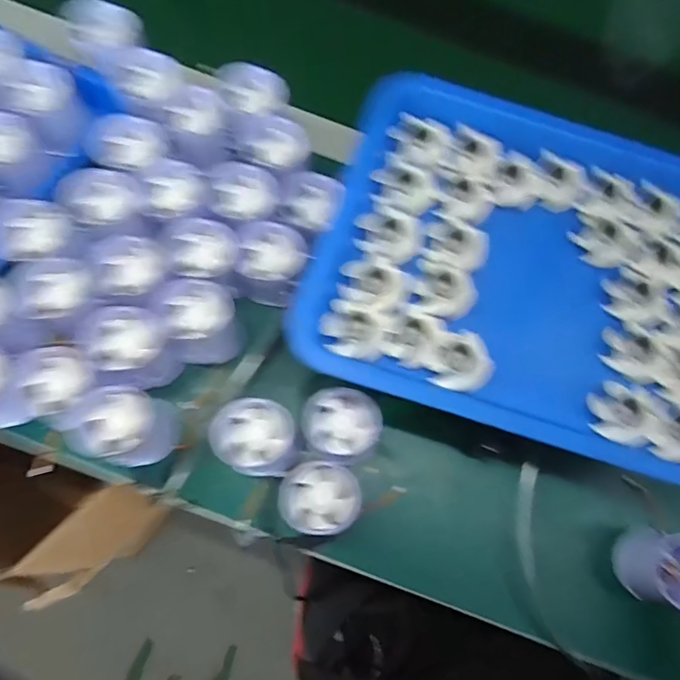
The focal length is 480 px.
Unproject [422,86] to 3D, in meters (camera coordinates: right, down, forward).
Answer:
(0.069, -0.203, 0.401)

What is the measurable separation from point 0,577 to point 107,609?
462 millimetres

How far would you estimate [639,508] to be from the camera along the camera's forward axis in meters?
0.37

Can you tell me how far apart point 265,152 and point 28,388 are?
0.27m

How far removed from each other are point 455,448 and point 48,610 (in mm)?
1018

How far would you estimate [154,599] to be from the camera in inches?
40.68

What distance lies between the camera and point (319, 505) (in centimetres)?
34.9

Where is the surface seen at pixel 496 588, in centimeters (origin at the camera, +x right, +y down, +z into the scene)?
(13.0, 20.6, 36.7)

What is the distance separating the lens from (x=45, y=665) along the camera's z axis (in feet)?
3.12

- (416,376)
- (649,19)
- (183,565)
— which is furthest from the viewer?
(183,565)

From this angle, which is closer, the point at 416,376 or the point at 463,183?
the point at 416,376

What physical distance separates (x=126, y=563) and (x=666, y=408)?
110.6 cm

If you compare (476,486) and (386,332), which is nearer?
(386,332)

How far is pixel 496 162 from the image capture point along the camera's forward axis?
0.40 m

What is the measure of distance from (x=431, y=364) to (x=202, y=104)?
31.2cm

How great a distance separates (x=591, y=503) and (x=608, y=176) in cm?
27.3

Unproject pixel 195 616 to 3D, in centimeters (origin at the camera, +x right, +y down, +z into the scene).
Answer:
(-30.9, 60.2, 102.2)

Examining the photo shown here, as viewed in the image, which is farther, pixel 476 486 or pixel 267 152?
pixel 267 152

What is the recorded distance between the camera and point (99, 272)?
0.41 m

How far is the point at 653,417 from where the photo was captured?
32.2 cm

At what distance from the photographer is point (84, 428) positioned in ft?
1.24

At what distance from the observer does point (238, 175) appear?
43.4 cm

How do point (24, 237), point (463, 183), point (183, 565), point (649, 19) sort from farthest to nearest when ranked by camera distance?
point (183, 565) > point (649, 19) > point (24, 237) > point (463, 183)
